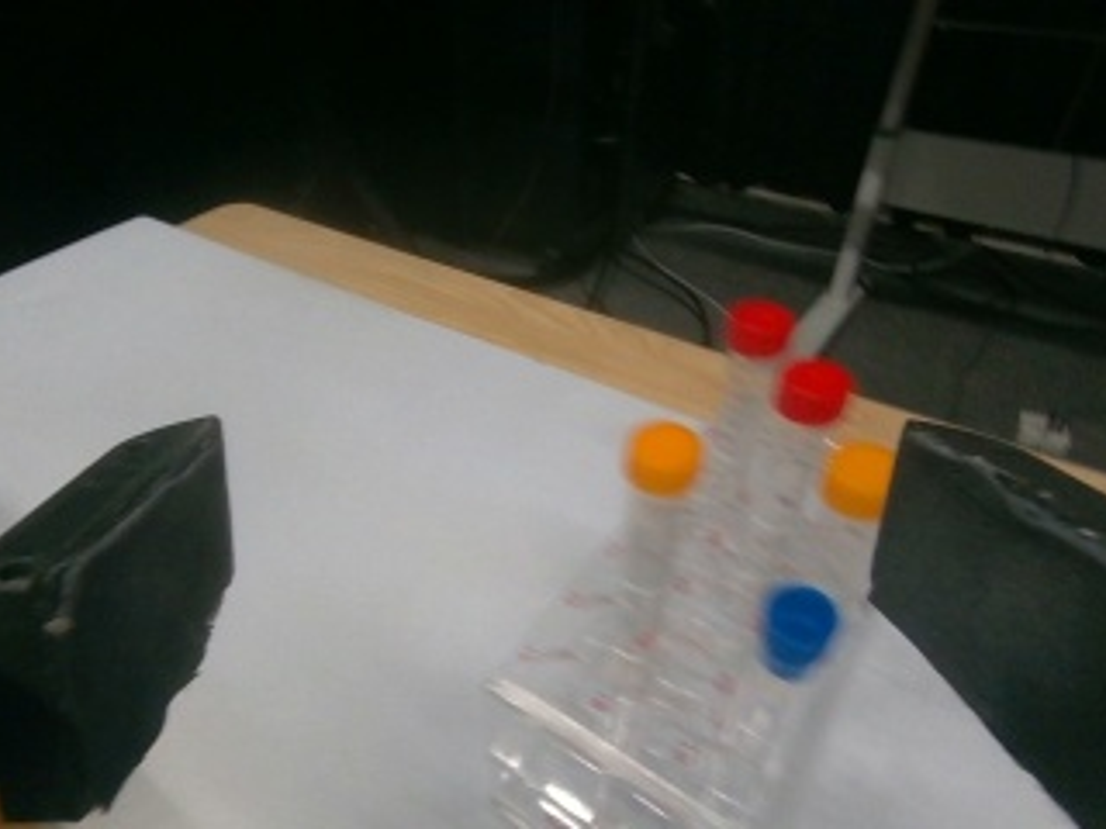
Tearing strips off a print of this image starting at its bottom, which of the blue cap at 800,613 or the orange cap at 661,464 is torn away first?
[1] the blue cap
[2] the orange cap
1
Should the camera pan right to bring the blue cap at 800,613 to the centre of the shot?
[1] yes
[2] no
1
